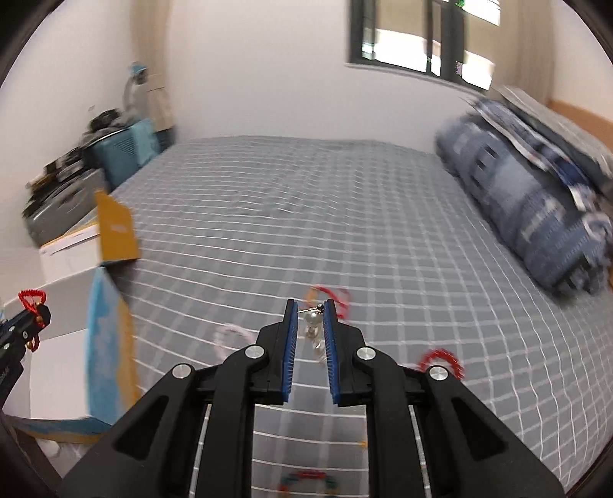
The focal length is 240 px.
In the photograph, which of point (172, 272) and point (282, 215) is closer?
point (172, 272)

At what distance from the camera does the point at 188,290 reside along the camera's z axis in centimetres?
38.1

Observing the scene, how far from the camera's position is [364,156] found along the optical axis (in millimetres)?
917

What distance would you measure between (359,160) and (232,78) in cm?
76.5

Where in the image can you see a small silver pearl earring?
(312,320)

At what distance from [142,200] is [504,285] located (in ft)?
3.693

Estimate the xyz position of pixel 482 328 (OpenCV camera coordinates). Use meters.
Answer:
(0.295, 0.137, 0.315)

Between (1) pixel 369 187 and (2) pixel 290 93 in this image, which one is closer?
(1) pixel 369 187

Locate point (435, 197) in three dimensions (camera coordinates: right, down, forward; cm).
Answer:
(42.9, -18.2, 73.3)

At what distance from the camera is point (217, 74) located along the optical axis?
2.886ft

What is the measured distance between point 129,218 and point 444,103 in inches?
50.01

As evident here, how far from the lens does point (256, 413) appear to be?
22.8cm

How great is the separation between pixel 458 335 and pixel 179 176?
1031 millimetres

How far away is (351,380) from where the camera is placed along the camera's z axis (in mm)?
66

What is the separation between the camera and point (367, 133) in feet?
3.294

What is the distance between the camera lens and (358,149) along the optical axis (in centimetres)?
95.8

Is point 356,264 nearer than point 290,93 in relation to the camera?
Yes

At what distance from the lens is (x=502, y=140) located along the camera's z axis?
0.538m
